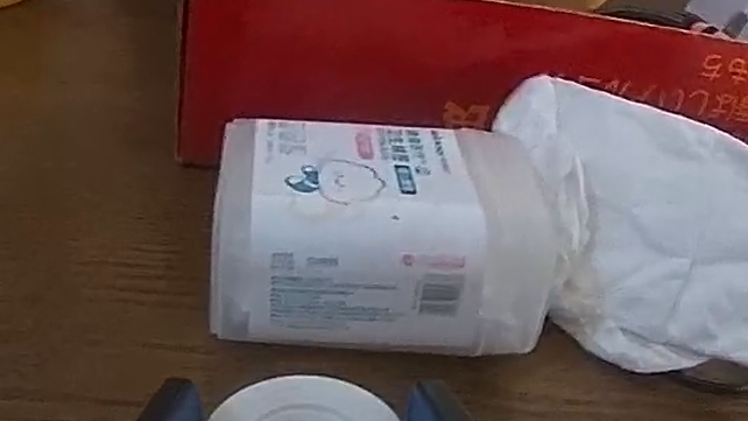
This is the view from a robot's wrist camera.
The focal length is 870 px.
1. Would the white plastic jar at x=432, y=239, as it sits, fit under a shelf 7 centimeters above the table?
yes
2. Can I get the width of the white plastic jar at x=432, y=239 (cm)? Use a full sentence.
The white plastic jar at x=432, y=239 is roughly 8.2 centimeters across.
